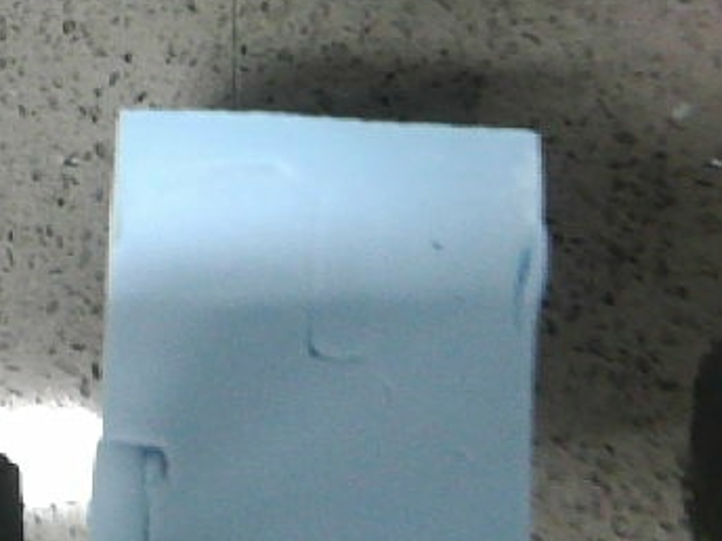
Prompt: Where along the depth axis is the surface at (393, 242), counting from the camera?
Response: about 14.4 cm

Prompt: Which is more close to camera, the surface at (548, 510) or the surface at (469, 391)?
Response: the surface at (469, 391)

Prompt: How far do you reckon the surface at (326, 305) is from the surface at (64, 22)?
Response: about 9.3 cm

Prompt: how far apart the surface at (634, 250) and the surface at (548, 510)
Response: about 5.3 cm

Prompt: delta depth the surface at (634, 250) vs the surface at (525, 284)?
Response: about 6.0 cm

Prompt: How far does the camera sit from the surface at (326, 305)?
Response: about 14.4 cm

Prompt: How much distance separates the camera from the surface at (64, 22)?
Response: about 19.8 cm

Prompt: how far apart the surface at (393, 242) and the surface at (469, 391)
Response: about 2.3 cm

